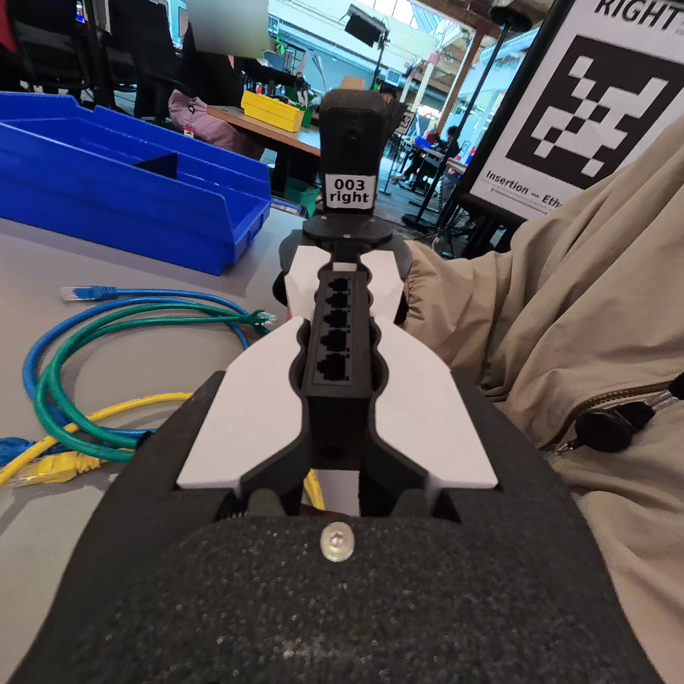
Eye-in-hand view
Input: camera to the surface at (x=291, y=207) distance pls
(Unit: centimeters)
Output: Maybe 159.1 centimeters.
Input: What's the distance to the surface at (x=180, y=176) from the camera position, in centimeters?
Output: Close to 45.6 centimeters.
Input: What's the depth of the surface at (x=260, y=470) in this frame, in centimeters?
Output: The depth is 6.4 centimeters.
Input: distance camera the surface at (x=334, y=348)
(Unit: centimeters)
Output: 11.3 centimeters.
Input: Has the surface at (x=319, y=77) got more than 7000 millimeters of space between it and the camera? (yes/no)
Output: No
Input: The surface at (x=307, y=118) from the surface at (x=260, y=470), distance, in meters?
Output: It comes to 2.541 meters.
